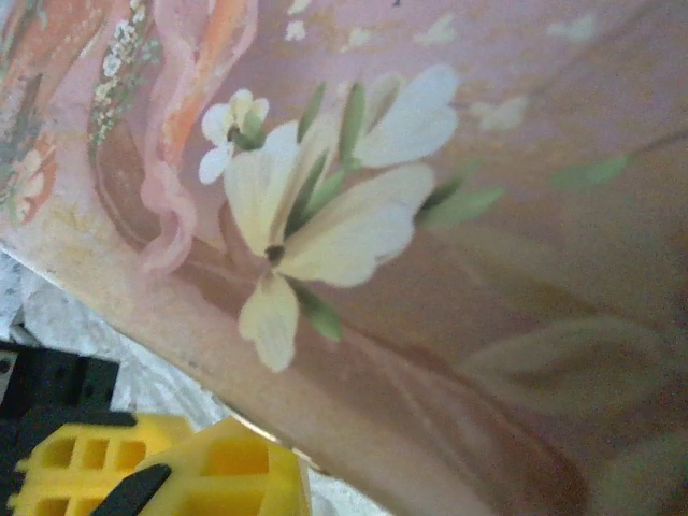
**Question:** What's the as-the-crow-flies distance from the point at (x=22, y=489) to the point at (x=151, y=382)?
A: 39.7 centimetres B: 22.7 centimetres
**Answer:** B: 22.7 centimetres

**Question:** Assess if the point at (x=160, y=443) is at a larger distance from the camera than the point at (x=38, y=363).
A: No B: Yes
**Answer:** A: No

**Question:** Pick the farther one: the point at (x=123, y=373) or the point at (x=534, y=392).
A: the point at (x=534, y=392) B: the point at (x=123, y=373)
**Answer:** B: the point at (x=123, y=373)

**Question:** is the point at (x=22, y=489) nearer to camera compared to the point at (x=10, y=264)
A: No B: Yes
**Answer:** B: Yes

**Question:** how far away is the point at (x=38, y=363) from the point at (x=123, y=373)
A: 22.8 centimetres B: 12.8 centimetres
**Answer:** A: 22.8 centimetres

